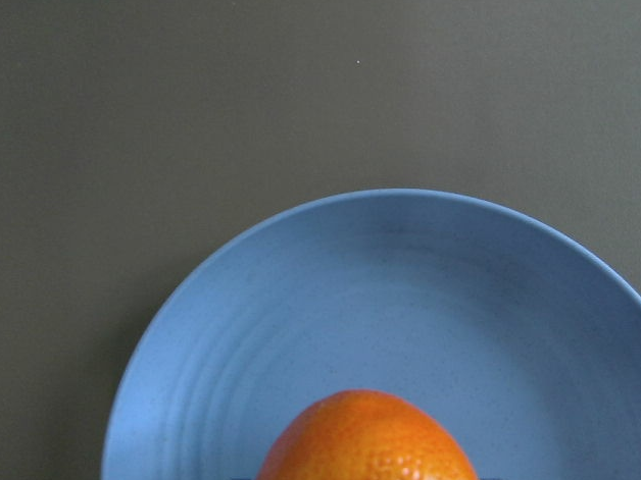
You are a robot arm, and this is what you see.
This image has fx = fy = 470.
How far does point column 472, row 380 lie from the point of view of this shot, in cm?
The camera is 19.7 cm from point column 472, row 380.
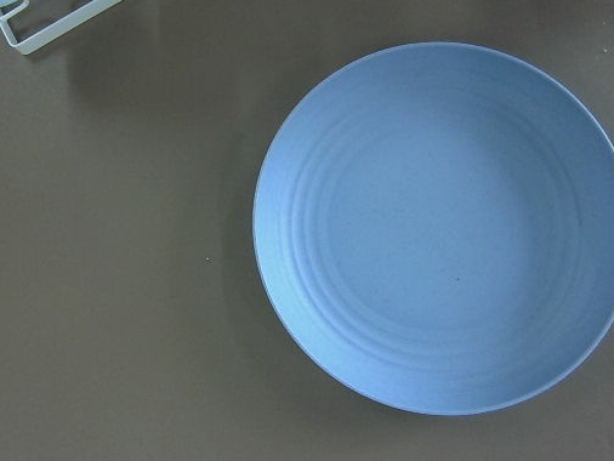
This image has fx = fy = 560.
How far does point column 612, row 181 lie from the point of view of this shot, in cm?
The camera is 34.9 cm from point column 612, row 181.
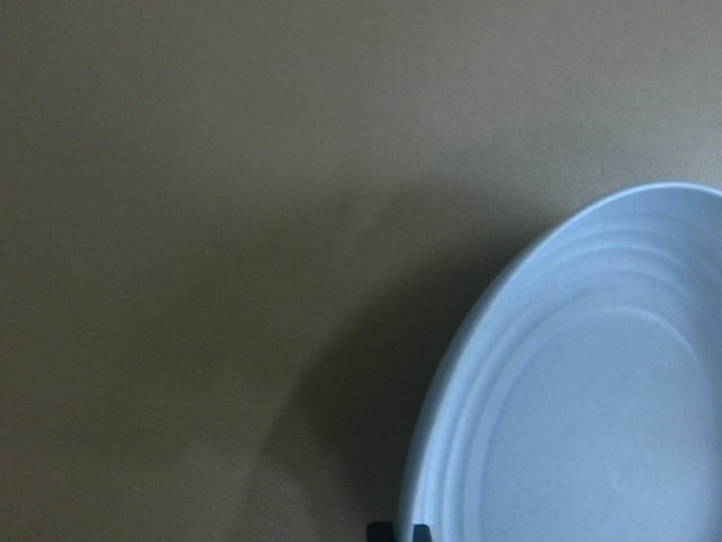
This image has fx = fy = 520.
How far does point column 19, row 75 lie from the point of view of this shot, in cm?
The camera is 14.1 cm from point column 19, row 75.
